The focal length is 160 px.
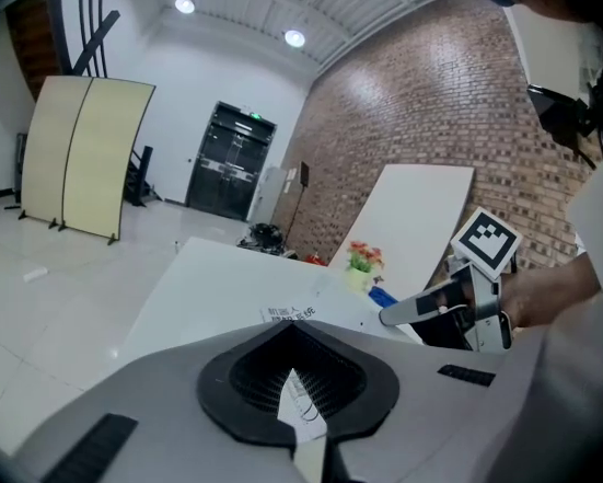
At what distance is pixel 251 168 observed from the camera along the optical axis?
4706mm

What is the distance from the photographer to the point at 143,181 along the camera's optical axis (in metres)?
2.532

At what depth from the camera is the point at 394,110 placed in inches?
63.83

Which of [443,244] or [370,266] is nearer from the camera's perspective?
[370,266]

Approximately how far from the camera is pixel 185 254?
0.406 meters

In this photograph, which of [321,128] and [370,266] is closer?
[370,266]

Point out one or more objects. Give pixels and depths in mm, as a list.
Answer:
- book (290,313): 351 mm

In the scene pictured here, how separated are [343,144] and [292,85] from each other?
4.019 m

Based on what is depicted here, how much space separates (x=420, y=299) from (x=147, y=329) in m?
0.371

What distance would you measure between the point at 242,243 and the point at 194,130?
12.335 feet

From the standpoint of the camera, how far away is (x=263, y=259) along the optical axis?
60.0cm

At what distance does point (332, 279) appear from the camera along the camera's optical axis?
2.157ft

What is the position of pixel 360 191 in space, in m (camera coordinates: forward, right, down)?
(1.957, 0.734, -0.620)

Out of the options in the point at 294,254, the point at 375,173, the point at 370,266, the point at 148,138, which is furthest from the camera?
the point at 148,138

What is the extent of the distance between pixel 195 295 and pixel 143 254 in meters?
1.898

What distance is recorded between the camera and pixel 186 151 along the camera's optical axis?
11.994 ft

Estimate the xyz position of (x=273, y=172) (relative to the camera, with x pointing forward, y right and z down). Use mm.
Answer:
(4158, -740, -1838)

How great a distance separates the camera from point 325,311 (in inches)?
16.09
